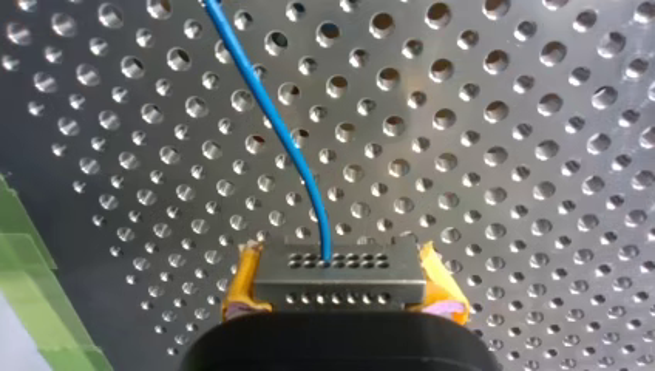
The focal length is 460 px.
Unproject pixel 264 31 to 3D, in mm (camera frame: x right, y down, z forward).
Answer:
(-24, -63, 175)

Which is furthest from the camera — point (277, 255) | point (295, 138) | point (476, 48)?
point (295, 138)

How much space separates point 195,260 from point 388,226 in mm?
102

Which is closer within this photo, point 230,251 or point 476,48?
point 476,48

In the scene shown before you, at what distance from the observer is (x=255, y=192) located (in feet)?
0.710

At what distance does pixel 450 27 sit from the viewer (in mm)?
169

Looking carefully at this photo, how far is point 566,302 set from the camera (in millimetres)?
239

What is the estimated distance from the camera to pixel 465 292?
0.242 metres

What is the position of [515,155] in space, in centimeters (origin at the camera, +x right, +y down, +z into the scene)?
(7.8, -1.8, 19.6)

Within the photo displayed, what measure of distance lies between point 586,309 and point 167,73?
0.231 meters

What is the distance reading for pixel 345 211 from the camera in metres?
0.218

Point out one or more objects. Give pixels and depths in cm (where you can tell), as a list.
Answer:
- blue cable (272, 113)
- perforated table (501, 155): 19.9 cm
- connector (340, 279): 11.2 cm

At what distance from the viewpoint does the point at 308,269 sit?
0.116 m

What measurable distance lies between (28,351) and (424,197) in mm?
276

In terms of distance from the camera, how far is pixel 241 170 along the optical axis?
8.35 inches

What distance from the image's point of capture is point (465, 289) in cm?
24.0

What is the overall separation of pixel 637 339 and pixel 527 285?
0.075 metres

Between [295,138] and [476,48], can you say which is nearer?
[476,48]
